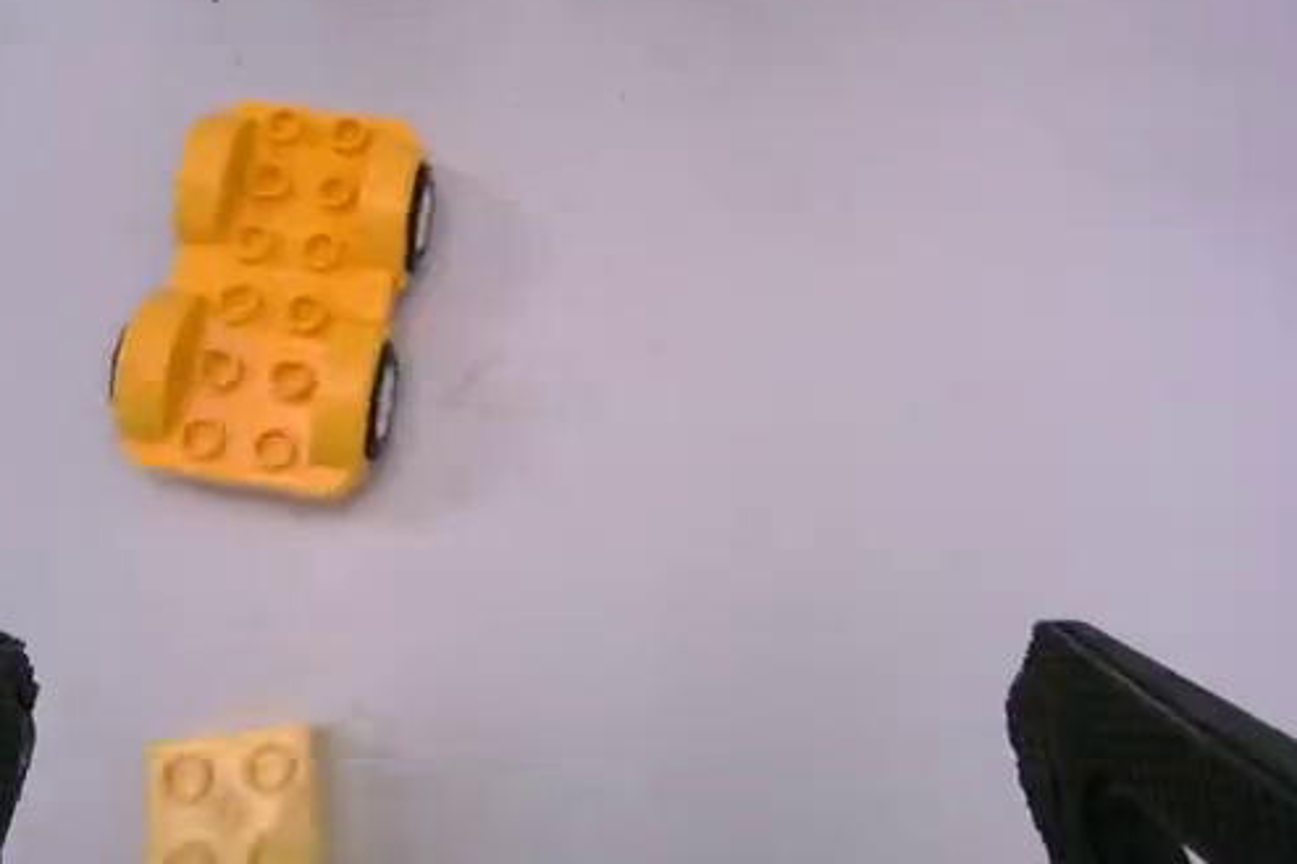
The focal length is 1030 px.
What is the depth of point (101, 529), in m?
0.235
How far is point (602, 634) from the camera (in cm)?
23.2
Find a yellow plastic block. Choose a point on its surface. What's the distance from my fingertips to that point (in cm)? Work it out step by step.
Where the fingertips would meet: pixel (530, 686), depth: about 9.5 cm
Yellow plastic block: pixel (237, 849), depth: about 19.5 cm
Forward = object depth - fingertip depth = 19.5 - 9.5 = 10.0 cm
Right of the fingertips: about -5.5 cm
Down from the fingertips: about 6.8 cm
Straight-line distance = sqrt(forward^2 + right^2 + down^2) = sqrt(10.0^2 + (-5.5)^2 + 6.8^2) = 13.3 cm
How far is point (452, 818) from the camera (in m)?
0.216
